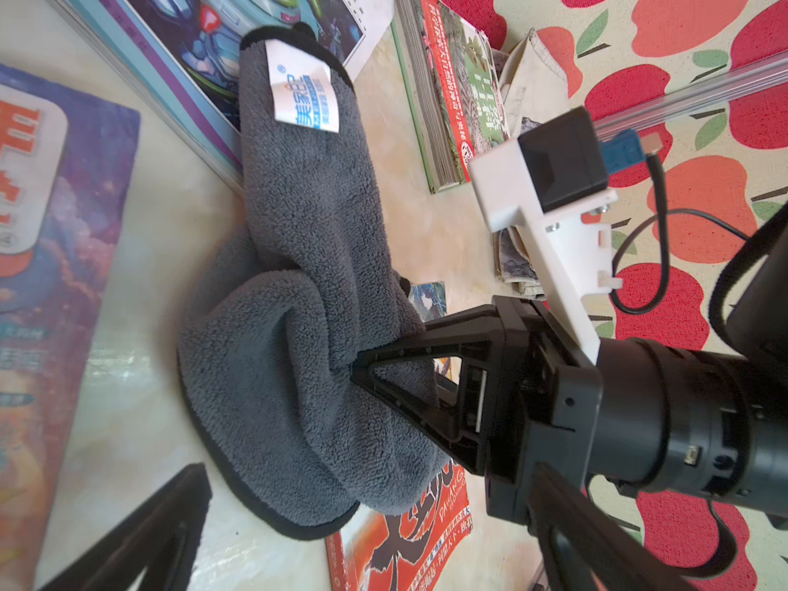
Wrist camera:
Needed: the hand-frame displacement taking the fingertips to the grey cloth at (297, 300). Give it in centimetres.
2.8 centimeters to the left, 2.5 centimeters up and 5.3 centimeters forward
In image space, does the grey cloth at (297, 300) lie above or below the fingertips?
above
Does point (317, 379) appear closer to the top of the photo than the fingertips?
yes
